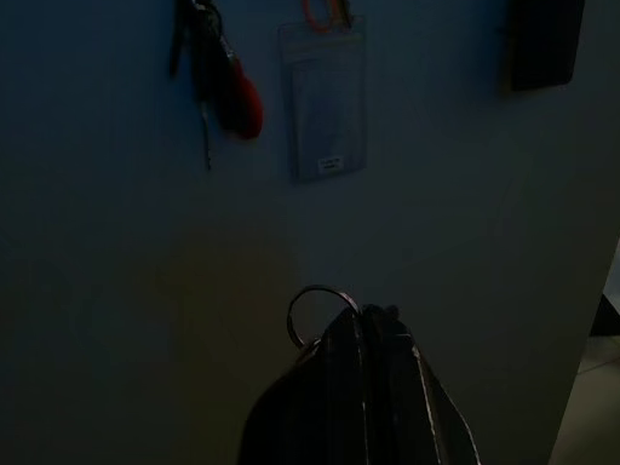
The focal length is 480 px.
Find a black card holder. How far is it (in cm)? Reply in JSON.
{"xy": [549, 1], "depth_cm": 29.6}
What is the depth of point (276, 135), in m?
0.280
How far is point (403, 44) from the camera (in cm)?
29.1
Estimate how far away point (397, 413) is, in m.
0.071
